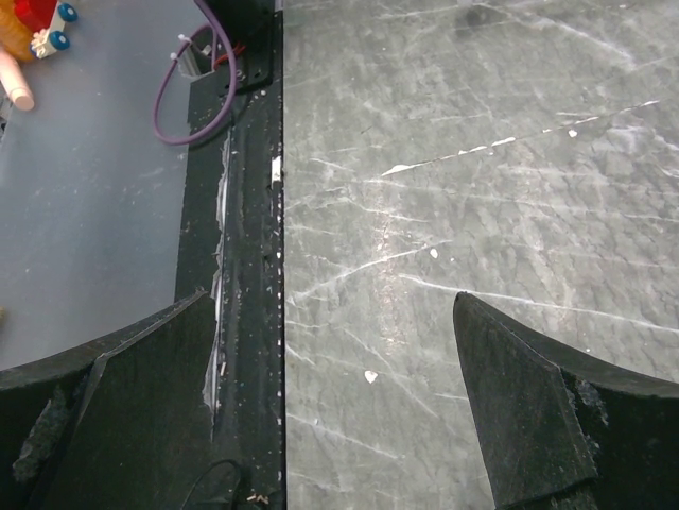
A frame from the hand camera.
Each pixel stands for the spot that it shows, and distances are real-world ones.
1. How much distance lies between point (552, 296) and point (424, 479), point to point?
Approx. 150 mm.
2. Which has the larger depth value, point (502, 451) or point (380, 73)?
Point (380, 73).
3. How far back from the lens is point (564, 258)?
Approx. 292 mm.
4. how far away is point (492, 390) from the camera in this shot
Approx. 109 mm.
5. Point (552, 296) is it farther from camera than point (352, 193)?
No.
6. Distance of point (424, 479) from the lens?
Approx. 275 mm.
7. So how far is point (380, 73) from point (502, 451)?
Approx. 388 mm.
